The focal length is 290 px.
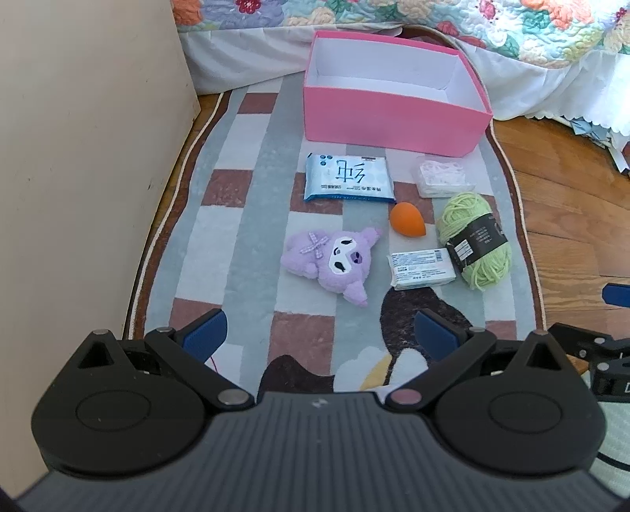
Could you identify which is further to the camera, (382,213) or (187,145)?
(187,145)

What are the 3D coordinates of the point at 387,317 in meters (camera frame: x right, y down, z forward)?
(0.084, 0.090, 0.337)

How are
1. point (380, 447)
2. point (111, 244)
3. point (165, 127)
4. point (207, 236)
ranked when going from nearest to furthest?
point (380, 447)
point (111, 244)
point (207, 236)
point (165, 127)

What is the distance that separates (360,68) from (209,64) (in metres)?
0.299

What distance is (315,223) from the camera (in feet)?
1.285

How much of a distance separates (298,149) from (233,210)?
0.146 meters

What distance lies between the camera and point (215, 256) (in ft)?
1.203

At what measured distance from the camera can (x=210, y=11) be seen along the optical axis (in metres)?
0.376

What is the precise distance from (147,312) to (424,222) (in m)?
0.397

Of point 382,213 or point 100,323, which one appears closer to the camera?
point 100,323

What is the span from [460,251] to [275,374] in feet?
0.856

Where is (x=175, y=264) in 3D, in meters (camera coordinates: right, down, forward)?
(-0.190, 0.029, 0.360)

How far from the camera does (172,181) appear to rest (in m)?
0.424

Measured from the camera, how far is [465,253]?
31.9 centimetres

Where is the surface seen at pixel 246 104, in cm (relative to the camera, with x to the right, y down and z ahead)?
(-13.4, -26.1, 50.5)

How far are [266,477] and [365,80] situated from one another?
623 millimetres

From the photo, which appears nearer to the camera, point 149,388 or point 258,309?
point 149,388

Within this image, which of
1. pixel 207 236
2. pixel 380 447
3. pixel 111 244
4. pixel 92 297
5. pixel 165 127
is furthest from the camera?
pixel 165 127

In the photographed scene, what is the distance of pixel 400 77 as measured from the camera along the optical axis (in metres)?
0.512

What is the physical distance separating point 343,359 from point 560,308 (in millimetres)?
363

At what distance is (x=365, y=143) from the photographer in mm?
452

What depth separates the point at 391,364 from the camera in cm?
31.2

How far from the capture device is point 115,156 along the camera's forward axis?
30.7cm
